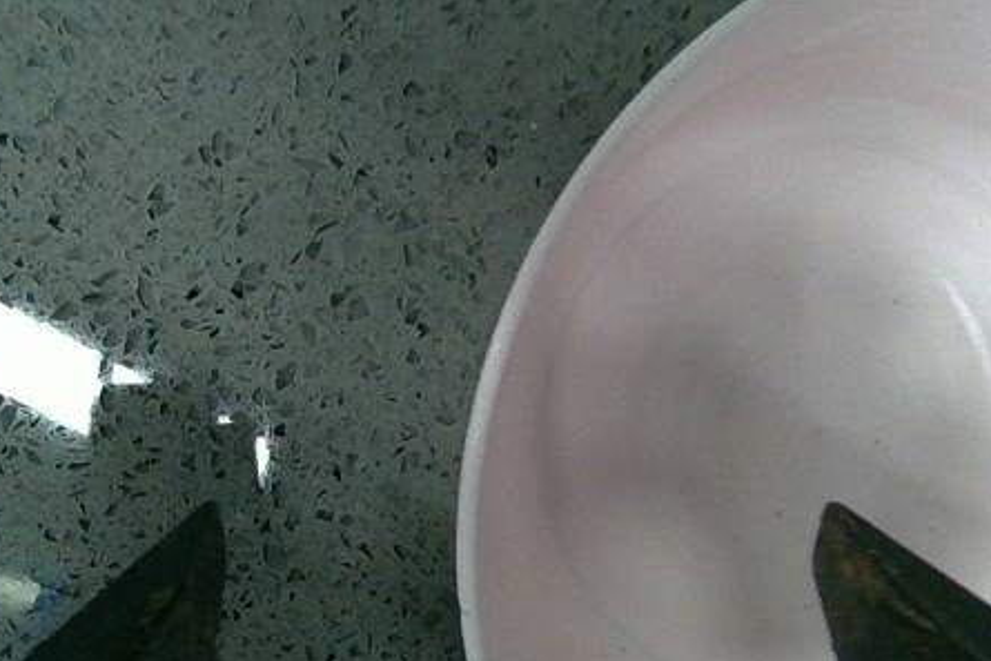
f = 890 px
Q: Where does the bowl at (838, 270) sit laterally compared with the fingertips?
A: Right: 0.05 m.
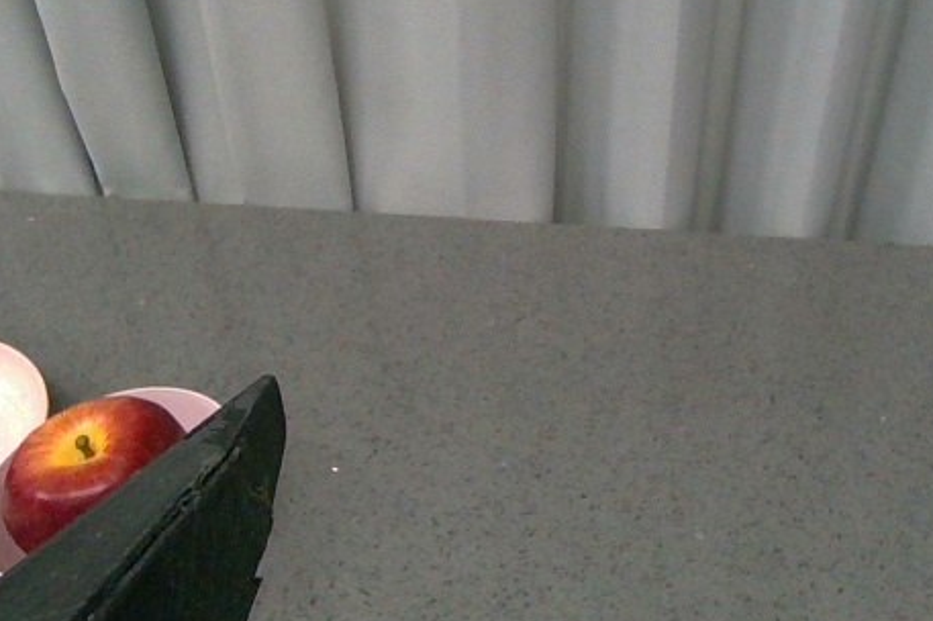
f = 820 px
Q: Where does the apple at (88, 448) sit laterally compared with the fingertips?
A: Left: 0.21 m.
